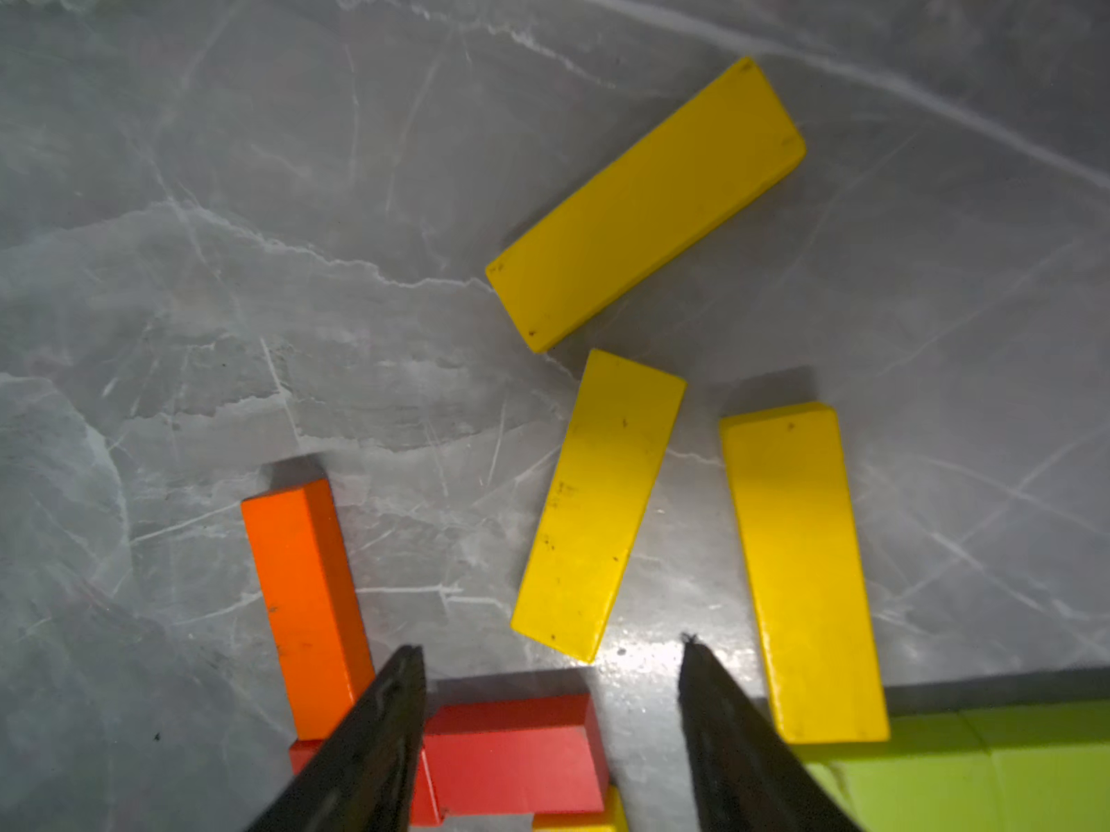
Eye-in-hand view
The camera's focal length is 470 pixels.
Q: Determine the physical width of the yellow block at <728, 145>. I need it in m.
A: 0.031 meters.
Q: In terms of depth, which comes first from the camera: the yellow block at <728, 145> or the orange bar at <293, 527>?
A: The yellow block.
